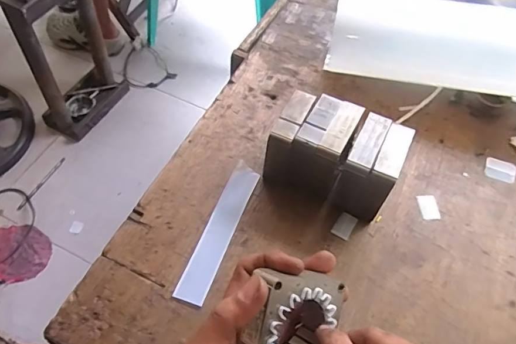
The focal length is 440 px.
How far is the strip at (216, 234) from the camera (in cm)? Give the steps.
Endpoints: (252, 169), (185, 303)
Physical size ~ 15.2 cm
Size in the image = sqrt((252 - 185)**2 + (303 - 169)**2) = 150 px
Distance = focal length * physical size / size in the image = 440 * 15.2 / 150 = 44.6 cm
